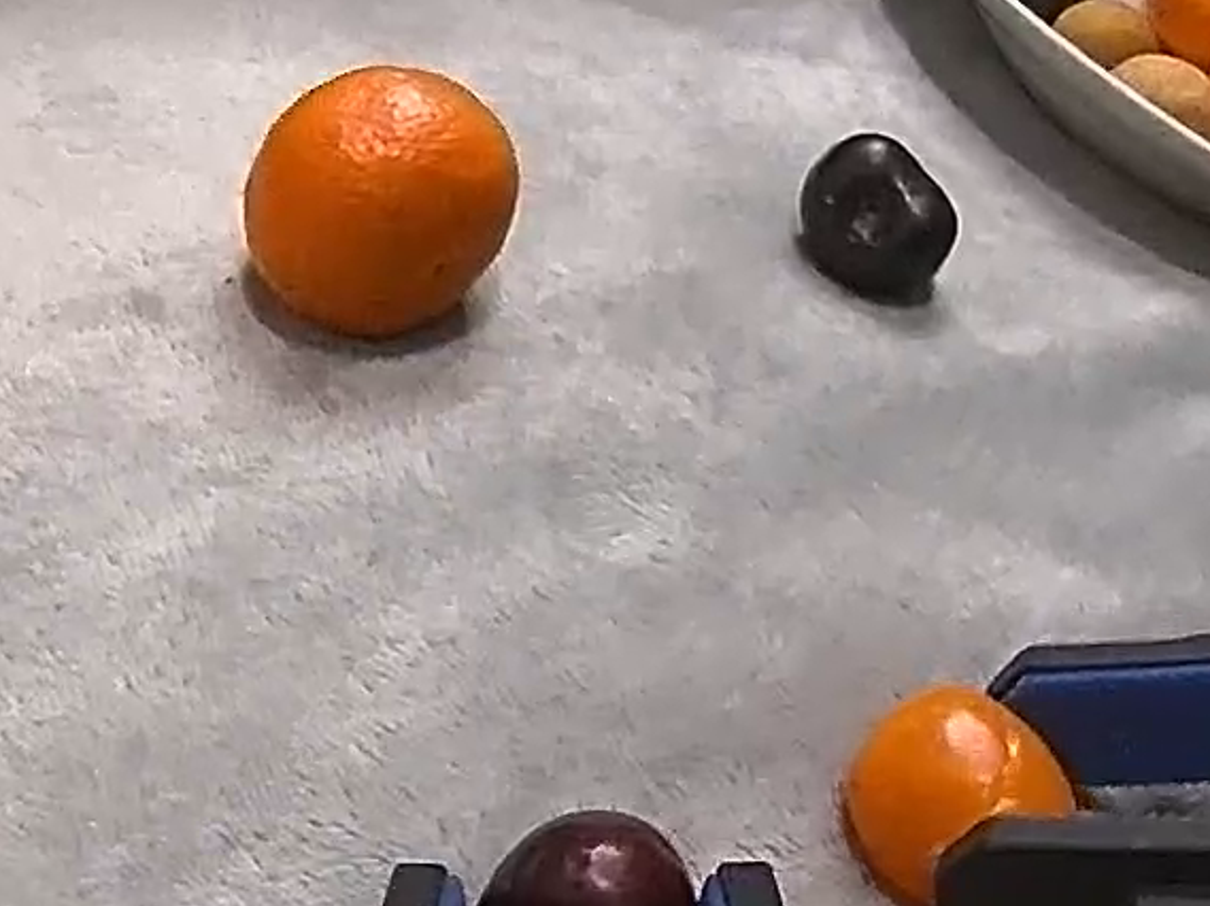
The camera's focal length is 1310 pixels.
Operator: is the small orange @ (377,194) thinner than 20 millimeters across
Robot: nope
Operator: Estimate the camera's range to the small orange @ (377,194). (Unit: mm) Roughly is fine.
Robot: The small orange @ (377,194) sits about 157 millimeters away.
